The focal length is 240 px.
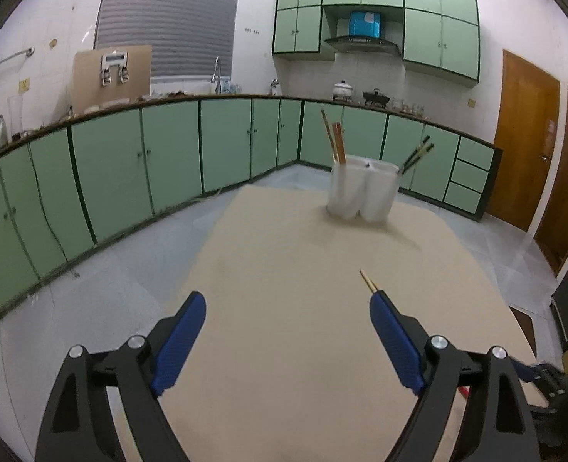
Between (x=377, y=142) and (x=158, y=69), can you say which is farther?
(x=377, y=142)

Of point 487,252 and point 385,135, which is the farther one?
point 385,135

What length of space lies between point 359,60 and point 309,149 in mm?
1347

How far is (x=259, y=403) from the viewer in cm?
18.2

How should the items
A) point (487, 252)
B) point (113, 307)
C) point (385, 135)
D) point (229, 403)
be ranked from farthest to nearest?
point (385, 135) → point (487, 252) → point (113, 307) → point (229, 403)

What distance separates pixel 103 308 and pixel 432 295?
46.43 inches

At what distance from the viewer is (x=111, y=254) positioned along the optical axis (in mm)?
1114

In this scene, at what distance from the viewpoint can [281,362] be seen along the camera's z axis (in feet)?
0.737

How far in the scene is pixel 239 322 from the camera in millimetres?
267

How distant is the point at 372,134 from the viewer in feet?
6.963

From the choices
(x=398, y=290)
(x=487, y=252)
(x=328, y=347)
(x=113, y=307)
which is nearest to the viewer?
(x=328, y=347)

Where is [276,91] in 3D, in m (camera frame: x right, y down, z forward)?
(-0.097, -1.751, 2.628)

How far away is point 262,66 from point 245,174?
4.970 feet

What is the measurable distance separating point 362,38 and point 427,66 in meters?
0.716

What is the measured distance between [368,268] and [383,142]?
2139 millimetres

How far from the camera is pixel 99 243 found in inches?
43.50

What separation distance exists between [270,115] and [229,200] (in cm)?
90.7

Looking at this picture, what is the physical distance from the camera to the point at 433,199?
202.8 cm

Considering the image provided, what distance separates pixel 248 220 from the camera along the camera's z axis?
47.9 cm

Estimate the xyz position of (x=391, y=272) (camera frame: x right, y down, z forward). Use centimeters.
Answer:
(17.8, 6.8, 36.0)

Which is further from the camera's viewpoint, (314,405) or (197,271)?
(197,271)

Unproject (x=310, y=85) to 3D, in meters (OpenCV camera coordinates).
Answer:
(0.347, -1.935, 2.716)

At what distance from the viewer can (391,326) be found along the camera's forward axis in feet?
0.277
